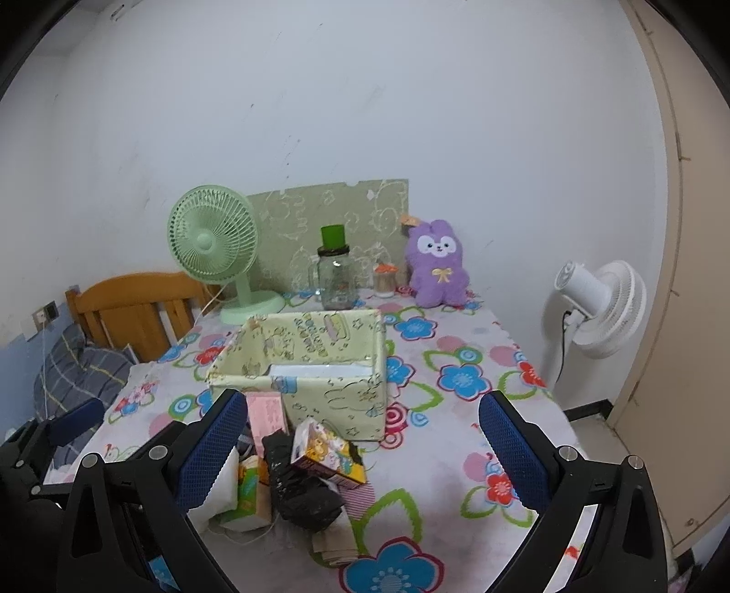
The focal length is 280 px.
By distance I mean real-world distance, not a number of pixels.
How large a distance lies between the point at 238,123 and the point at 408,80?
1.502 ft

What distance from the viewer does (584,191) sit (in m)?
0.603

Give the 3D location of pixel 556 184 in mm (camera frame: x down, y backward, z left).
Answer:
(-370, -609, -560)

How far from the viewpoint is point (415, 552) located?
17.5 centimetres

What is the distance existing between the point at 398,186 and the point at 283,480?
662 millimetres

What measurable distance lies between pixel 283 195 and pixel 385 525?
0.719 metres

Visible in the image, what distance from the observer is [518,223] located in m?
0.669

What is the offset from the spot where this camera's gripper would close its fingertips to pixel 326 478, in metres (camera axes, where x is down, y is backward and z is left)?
(0.117, -0.098, 0.035)

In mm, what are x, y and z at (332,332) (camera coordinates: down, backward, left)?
(29, -405, 43)

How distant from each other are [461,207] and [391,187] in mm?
189

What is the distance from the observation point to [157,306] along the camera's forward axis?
801 millimetres

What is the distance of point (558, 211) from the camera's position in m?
0.642

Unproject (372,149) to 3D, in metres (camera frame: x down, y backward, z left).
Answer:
(-0.403, -0.613, -0.024)

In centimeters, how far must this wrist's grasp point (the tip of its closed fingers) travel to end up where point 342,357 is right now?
29.3

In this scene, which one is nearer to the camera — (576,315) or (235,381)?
(235,381)

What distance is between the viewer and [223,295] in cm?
78.4

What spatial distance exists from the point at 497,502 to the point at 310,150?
770 millimetres

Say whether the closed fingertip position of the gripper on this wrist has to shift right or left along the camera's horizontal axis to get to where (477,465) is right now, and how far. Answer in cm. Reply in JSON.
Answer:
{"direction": "right", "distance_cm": 12.2}

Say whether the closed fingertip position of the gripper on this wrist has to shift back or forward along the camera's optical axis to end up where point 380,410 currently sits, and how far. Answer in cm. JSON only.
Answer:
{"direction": "forward", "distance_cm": 14.8}

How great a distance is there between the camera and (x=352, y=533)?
19.3 cm

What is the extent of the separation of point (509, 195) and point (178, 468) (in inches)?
32.23

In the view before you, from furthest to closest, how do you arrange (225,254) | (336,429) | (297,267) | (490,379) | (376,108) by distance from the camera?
1. (297,267)
2. (376,108)
3. (225,254)
4. (490,379)
5. (336,429)

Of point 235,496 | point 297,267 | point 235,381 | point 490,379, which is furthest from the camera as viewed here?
point 297,267

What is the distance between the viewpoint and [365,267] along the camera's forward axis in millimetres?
745

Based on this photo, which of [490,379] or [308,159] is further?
[308,159]

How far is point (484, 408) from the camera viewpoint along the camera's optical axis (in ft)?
0.343
